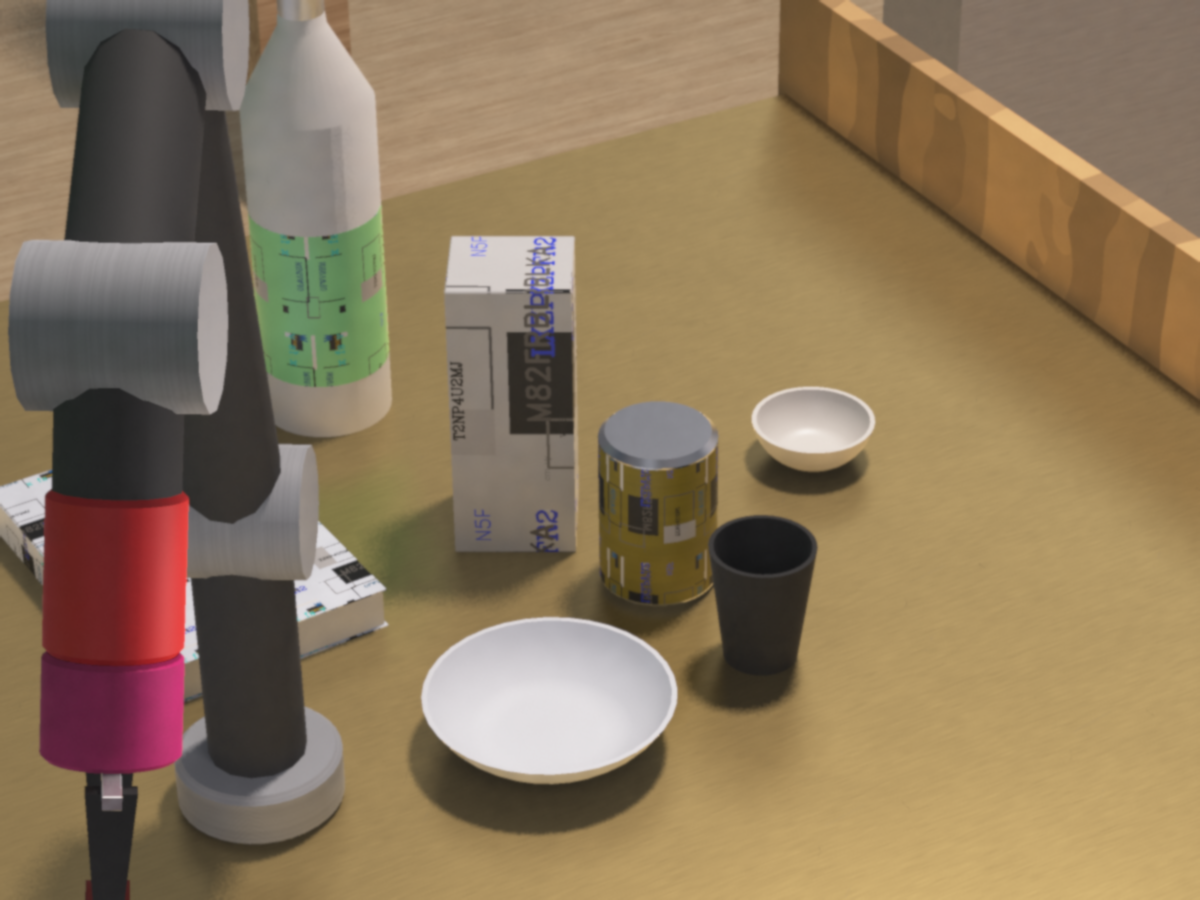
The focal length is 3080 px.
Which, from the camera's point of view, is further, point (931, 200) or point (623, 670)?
point (931, 200)

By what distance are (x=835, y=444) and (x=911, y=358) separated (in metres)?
0.131

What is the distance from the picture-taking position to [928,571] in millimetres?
1946

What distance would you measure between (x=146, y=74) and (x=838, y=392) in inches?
32.20

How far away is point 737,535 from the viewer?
1.859m

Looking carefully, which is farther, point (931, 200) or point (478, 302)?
point (931, 200)

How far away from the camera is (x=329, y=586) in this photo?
1890 mm

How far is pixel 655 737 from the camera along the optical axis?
175.5 centimetres

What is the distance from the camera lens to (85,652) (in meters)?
1.295

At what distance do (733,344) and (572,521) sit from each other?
0.917 ft

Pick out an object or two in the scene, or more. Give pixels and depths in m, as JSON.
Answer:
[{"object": "bottle", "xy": [316, 228], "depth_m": 1.996}, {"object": "can", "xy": [657, 502], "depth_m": 1.869}]

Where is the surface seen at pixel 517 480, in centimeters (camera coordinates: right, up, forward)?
(-5.2, -1.9, 193.8)

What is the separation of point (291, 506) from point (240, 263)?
0.173 metres

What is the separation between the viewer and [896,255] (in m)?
2.284

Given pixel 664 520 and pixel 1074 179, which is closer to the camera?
pixel 664 520

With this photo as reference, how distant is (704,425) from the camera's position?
1888mm

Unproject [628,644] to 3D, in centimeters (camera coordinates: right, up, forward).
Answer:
(1.7, -11.6, 183.5)

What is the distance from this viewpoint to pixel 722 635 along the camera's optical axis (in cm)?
185.8
